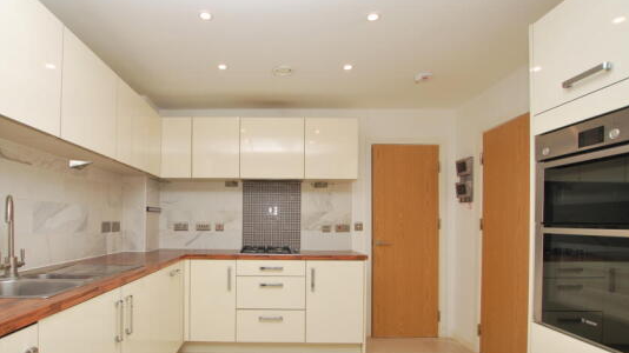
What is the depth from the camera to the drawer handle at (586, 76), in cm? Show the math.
Edges: (561, 86), (611, 64)
Actual size across the view ≈ 21.9 cm
Size in pixels = √((611 − 561)² + (86 − 64)²) = 55 px
Focal length ≈ 320 px
Distance = focal length × actual size ÷ size in pixels = 320 × 21.9 ÷ 55 = 127.4 cm
